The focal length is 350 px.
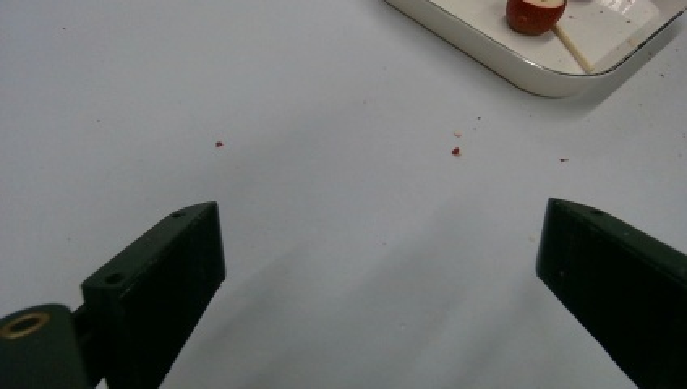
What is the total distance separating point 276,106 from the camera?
0.163 m

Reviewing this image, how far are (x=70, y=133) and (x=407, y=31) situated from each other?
0.174m

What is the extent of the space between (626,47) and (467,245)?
0.163 m

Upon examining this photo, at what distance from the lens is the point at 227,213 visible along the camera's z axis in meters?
0.133

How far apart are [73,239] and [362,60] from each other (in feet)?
0.486

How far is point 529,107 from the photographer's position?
169 mm

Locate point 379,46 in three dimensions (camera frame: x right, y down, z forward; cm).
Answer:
(1.9, -8.0, 19.0)

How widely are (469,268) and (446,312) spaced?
1.9 cm

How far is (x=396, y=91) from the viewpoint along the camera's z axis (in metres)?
0.171

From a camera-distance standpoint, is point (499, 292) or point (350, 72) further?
point (350, 72)

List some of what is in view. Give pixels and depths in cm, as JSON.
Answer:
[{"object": "skewer", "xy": [571, 47], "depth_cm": 18.9}]

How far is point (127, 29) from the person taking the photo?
0.622 feet

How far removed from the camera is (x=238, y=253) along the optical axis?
125 mm

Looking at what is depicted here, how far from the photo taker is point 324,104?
0.542ft

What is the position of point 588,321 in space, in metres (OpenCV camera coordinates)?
(0.054, 0.028, 0.077)

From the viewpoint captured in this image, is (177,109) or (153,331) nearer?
(153,331)

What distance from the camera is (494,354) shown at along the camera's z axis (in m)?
0.110

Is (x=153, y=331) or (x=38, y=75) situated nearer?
(x=153, y=331)
